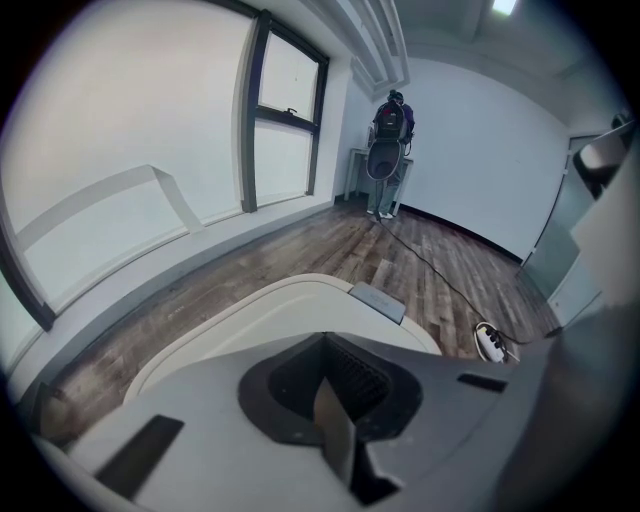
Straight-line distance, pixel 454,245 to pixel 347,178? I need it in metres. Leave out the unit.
1.63
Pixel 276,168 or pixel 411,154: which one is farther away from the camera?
pixel 411,154
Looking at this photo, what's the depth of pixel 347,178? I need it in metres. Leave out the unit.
1.98
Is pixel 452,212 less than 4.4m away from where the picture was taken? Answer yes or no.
Yes.
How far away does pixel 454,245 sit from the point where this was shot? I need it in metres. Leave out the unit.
1.42
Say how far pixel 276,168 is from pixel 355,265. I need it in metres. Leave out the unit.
1.18
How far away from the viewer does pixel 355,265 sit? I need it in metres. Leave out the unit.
0.90
